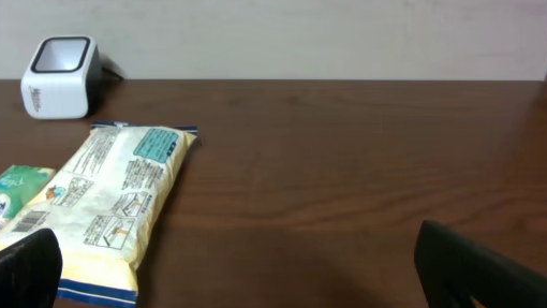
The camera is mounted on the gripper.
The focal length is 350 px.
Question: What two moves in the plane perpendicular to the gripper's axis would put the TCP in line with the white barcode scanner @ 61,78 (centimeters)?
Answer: Left by 23.1 centimeters, then down by 5.7 centimeters.

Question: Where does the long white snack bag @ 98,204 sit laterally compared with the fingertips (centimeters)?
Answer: Left by 11.3 centimeters.

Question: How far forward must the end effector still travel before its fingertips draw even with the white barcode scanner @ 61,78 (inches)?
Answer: About 14.9 inches.

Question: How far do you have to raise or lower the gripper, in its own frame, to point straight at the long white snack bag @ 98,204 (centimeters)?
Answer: Down by 10.5 centimeters.

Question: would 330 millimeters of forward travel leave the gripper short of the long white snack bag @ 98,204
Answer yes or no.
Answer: No.

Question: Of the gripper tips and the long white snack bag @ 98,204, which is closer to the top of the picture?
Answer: The long white snack bag @ 98,204.

